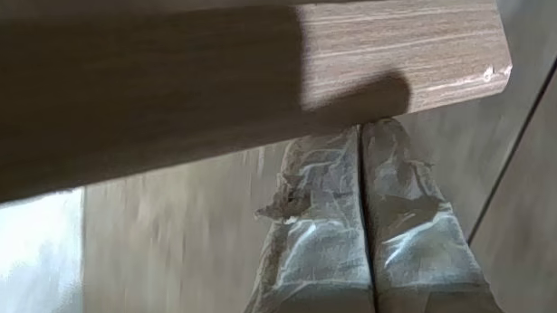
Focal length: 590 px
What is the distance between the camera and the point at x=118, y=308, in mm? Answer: 688 millimetres
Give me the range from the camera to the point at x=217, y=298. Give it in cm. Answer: 47.4 centimetres
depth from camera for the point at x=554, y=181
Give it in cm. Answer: 21.4 centimetres
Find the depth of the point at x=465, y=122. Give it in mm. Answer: 241 millimetres
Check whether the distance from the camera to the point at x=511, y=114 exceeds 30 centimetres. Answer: no
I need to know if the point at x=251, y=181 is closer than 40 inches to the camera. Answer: yes
